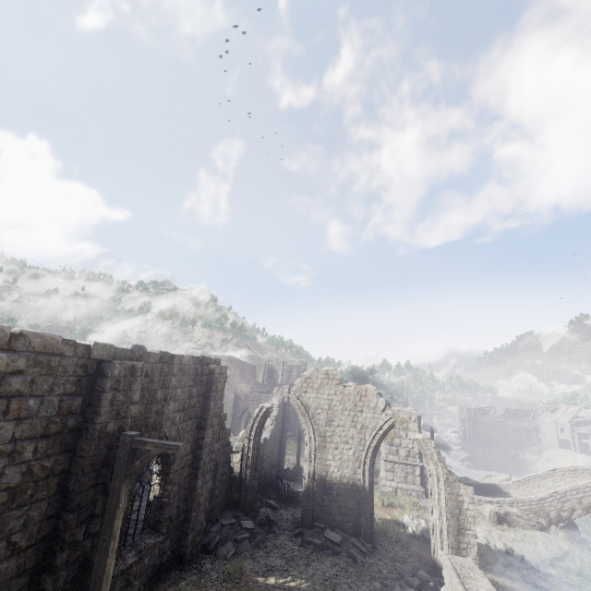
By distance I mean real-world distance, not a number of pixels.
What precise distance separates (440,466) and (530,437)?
80580mm

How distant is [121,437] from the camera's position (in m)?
6.95

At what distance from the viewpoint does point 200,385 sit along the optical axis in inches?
475

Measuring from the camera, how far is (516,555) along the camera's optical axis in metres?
16.8

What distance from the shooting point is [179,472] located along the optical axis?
10.8 meters

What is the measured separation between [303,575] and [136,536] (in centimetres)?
598

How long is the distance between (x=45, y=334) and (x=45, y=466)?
9.17 feet

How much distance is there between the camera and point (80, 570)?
263 inches

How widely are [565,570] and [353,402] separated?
16652 millimetres

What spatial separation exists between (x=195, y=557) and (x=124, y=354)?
29.6ft

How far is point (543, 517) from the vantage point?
2139 centimetres

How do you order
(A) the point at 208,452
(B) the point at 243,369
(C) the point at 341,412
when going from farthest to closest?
(B) the point at 243,369 > (C) the point at 341,412 > (A) the point at 208,452

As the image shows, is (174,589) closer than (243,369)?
Yes

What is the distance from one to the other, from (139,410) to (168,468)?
300cm

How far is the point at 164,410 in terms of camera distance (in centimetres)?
991

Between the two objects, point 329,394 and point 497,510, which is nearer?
point 329,394

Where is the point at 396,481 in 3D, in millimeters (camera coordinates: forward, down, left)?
(22719, 14306, -7774)

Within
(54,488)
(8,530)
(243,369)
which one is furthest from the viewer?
(243,369)

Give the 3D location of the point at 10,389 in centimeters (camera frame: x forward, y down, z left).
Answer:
(554, 176, 534)

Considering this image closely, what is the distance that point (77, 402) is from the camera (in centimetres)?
685

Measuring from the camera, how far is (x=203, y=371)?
12250 millimetres

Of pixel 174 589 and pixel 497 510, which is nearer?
pixel 174 589

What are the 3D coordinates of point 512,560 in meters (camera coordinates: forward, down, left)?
(16.16, 14.52, -11.84)
